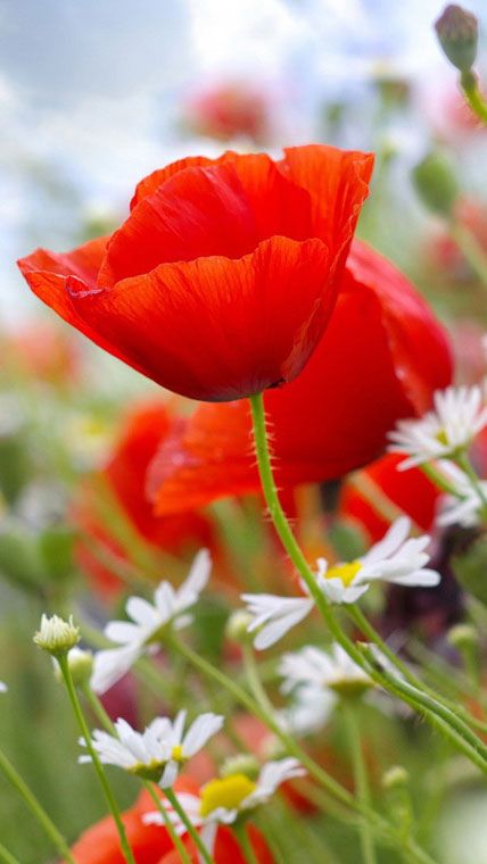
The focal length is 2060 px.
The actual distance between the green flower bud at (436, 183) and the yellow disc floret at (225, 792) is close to 0.204 m.
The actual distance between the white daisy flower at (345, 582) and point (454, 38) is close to 0.096 m.
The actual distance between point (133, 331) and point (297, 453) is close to 0.078 m.
